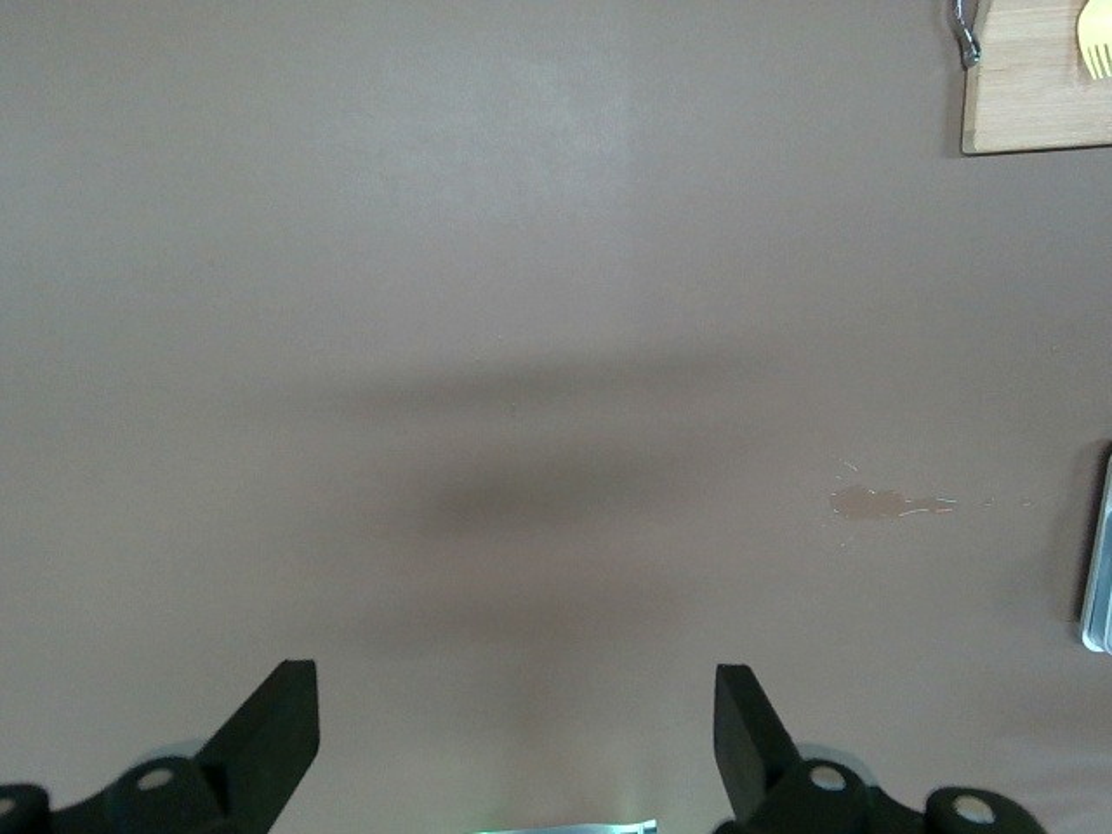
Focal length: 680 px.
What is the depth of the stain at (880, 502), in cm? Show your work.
Physical size ≈ 11.1 cm
Edges: (831, 502), (954, 502)
Size in the image = 954 − 831 = 123 px
Depth = focal length × physical size / size in the image = 680 × 11.1 / 123 = 61.4 cm
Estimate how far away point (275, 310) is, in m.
0.513
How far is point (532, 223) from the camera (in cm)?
50.4
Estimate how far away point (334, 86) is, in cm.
47.1
